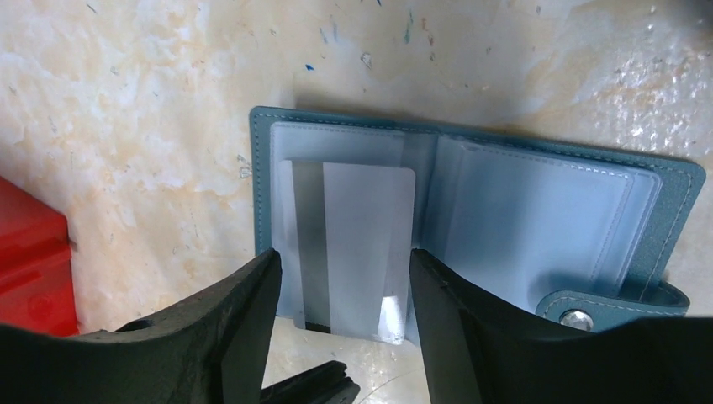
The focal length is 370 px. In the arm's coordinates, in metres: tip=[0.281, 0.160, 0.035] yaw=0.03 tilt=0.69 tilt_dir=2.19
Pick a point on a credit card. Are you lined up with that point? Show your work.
Credit card: pixel (353, 253)
Going straight down, the gripper lands at: (349, 252)
Gap right in the picture: about 0.002 m
Gap up in the picture: about -0.001 m
Picture right, in the arm's axes = (cos(yaw), sin(yaw)) = (cos(0.03), sin(0.03)) = (1.000, 0.030)
Picture up, in the arm's axes = (-sin(yaw), cos(yaw)) = (-0.030, 1.000)
Move = gap right * picture right + gap up * picture up = 0.002 * (1.000, 0.030) + (-0.001) * (-0.030, 1.000) = (0.002, -0.001) m
Goal = tip + move = (0.281, 0.160) + (0.002, -0.001) = (0.283, 0.159) m
Distance to move = sqrt(0.002^2 + (-0.001)^2) = 0.002 m
Lined up (within 0.02 m)? 0.002 < 0.02, so yes
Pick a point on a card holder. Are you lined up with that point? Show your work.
Card holder: pixel (471, 210)
Going straight down, the gripper lands at: (349, 252)
Gap right in the picture: about 0.046 m
Gap up in the picture: about 0.021 m
Picture right, in the arm's axes = (cos(yaw), sin(yaw)) = (cos(0.03), sin(0.03)) = (1.000, 0.030)
Picture up, in the arm's axes = (-sin(yaw), cos(yaw)) = (-0.030, 1.000)
Move = gap right * picture right + gap up * picture up = 0.046 * (1.000, 0.030) + 0.021 * (-0.030, 1.000) = (0.045, 0.022) m
Goal = tip + move = (0.281, 0.160) + (0.045, 0.022) = (0.326, 0.182) m
Distance to move = sqrt(0.045^2 + 0.022^2) = 0.050 m
Lined up (within 0.02 m)? 0.050 >= 0.02, so no
